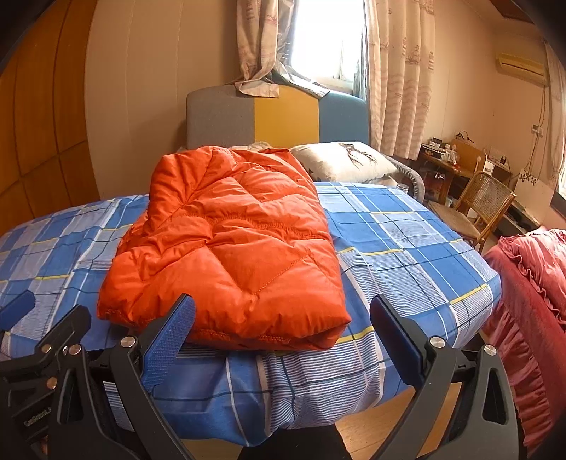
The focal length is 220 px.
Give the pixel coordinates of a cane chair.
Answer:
(478, 209)

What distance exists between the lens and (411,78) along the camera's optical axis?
1067 millimetres

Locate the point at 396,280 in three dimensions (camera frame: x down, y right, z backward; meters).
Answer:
(0.073, 0.193, -0.333)

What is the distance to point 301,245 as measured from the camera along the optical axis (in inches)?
9.08

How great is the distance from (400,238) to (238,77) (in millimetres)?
1232

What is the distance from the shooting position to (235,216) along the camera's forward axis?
244 millimetres

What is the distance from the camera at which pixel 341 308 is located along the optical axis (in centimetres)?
18.8

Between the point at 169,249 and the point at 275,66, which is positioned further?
the point at 275,66

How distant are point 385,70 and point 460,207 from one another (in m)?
1.07

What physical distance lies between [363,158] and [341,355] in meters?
0.96

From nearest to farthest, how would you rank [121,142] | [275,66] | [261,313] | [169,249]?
[261,313] < [169,249] < [275,66] < [121,142]

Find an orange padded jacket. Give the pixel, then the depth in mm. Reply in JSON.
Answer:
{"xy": [226, 244], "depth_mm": 212}

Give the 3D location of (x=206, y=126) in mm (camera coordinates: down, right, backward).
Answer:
(-587, -406, -1004)

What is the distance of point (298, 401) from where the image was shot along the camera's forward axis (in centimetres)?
17.8

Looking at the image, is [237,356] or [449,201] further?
[449,201]

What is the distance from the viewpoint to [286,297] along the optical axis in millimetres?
179

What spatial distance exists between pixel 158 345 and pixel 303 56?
66.09 inches

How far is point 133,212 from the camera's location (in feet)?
1.49

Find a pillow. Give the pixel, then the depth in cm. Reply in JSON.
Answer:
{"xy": [343, 161], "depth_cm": 90.7}

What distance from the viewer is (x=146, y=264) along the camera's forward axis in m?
0.18

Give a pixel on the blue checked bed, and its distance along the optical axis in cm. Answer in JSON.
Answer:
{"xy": [407, 248], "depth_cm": 41.4}
